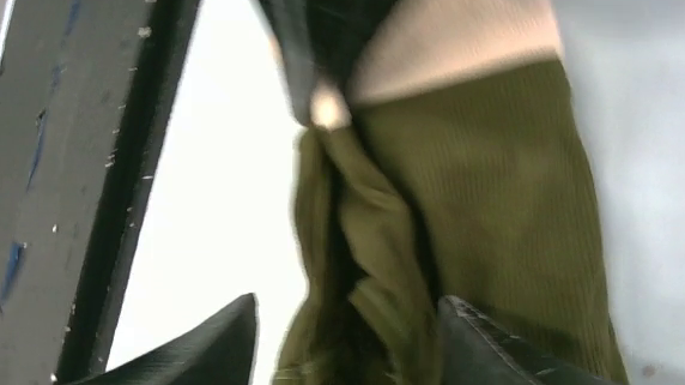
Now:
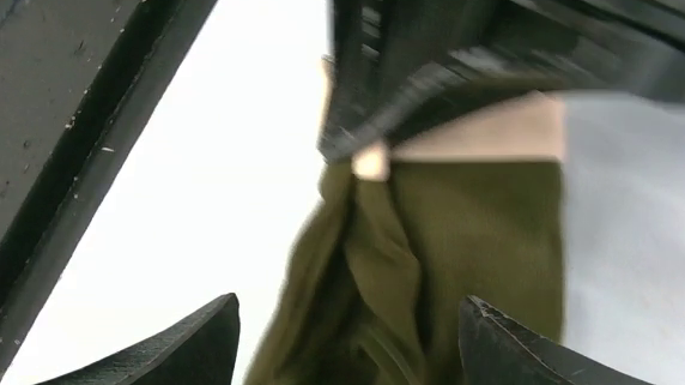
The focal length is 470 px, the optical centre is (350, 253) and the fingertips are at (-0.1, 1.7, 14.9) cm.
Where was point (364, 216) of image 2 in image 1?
[341, 169]
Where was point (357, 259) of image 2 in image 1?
[349, 216]
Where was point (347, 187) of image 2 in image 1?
[317, 144]
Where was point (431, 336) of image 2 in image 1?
[439, 280]
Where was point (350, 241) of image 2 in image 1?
[343, 201]
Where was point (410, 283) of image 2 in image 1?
[395, 229]
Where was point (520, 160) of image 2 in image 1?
[504, 65]
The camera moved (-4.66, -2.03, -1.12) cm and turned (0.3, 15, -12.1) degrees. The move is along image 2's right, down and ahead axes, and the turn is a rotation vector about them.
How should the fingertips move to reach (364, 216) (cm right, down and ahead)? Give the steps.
Same point in image 1: (341, 169)
Lens distortion: small
With the camera's turn undone = (341, 169) rotated by (-0.3, -15, 12.1) degrees = (234, 155)
Parallax in x = 234 − 364 = -130 px
Pixels from centre = 234 − 350 = -116 px
Depth = (focal length × move right − pixels from centre × move ahead) / parallax = (470 × (-4.66) − (-116) × (-1.12)) / (-130) = (-2190.2 − 129.92) / (-130) = -2320.12 / (-130) = 17.8 cm
Right of the camera = (x − centre x) × depth / focal length = (364 − 350) × 17.8 / 470 = 0.5 cm
Down from the camera = (y − centre y) × depth / focal length = (216 − 253) × 17.8 / 470 = -1.4 cm
From the fingertips = (right, down, depth) − fingertips = (0.5, -1.4, 17.8) − (-0.1, 1.7, 14.9) = (0.6, -3.1, 2.9) cm
Between the fingers? no
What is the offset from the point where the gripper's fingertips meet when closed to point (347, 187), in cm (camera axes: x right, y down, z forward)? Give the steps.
Same point in image 1: (317, 144)
Lens distortion: small
With the camera's turn undone = (317, 144) rotated by (-0.3, -15, 12.1) degrees = (214, 123)
Parallax in x = 214 − 347 = -133 px
Pixels from centre = 214 − 350 = -136 px
Depth = (focal length × move right − pixels from centre × move ahead) / parallax = (470 × (-4.66) − (-136) × (-1.12)) / (-133) = (-2190.2 − 152.32) / (-133) = -2342.52 / (-133) = 17.6 cm
Right of the camera = (x − centre x) × depth / focal length = (347 − 350) × 17.6 / 470 = -0.1 cm
Down from the camera = (y − centre y) × depth / focal length = (187 − 253) × 17.6 / 470 = -2.5 cm
From the fingertips = (right, down, depth) − fingertips = (-0.1, -2.5, 17.6) − (-0.1, 1.7, 14.9) = (0.0, -4.2, 2.7) cm
Between the fingers? no
